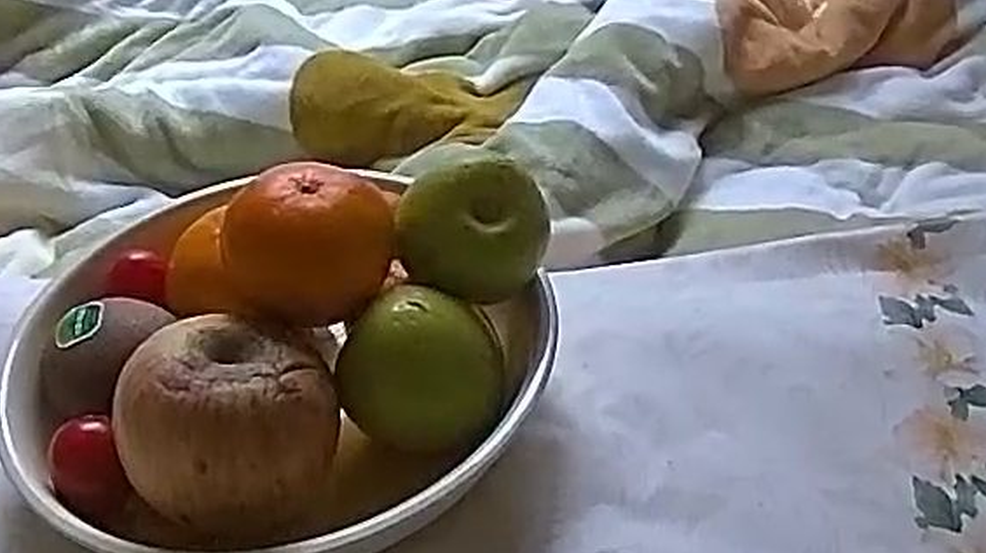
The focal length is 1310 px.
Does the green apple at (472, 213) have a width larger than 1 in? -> yes
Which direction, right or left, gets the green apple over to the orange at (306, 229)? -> left
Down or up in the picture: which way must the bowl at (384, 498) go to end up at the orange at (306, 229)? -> up
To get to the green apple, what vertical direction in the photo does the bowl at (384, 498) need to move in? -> up
